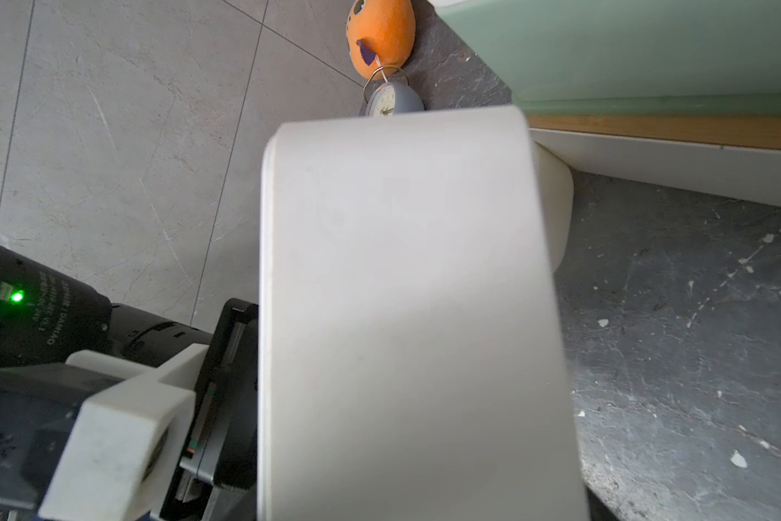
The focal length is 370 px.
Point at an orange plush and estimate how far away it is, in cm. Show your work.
Location: (380, 23)
Opposite edges: (346, 28), (413, 11)
Apparent size = √((413 − 346)² + (28 − 11)²) = 69 px
True size ≈ 9.7 cm
Depth = focal length × true size ÷ apparent size = 370 × 9.7 ÷ 69 = 52.0 cm
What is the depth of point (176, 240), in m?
0.623
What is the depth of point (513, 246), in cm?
7.6
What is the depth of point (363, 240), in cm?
7.5
